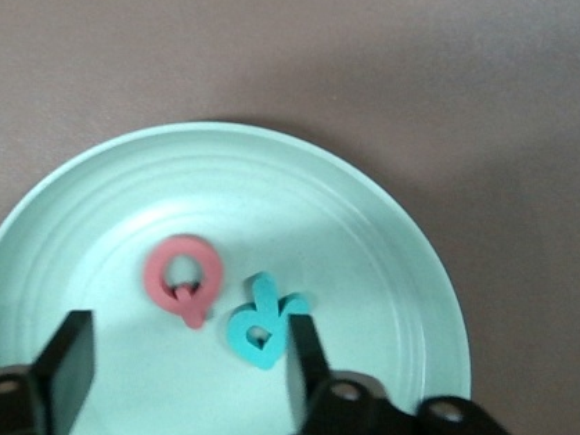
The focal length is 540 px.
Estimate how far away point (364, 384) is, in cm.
11.6
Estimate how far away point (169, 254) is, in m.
0.224
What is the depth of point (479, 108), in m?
0.219
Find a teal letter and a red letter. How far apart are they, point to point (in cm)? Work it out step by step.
Teal letter: pixel (262, 326), depth ≈ 22.0 cm
Red letter: pixel (186, 279), depth ≈ 22.7 cm
Offset across the image ≈ 3.6 cm
Depth offset = 22.7 - 22.0 = 0.7 cm
Straight-line distance = sqrt(offset across the image^2 + depth offset^2) = sqrt(3.6^2 + 0.7^2) = 3.7 cm
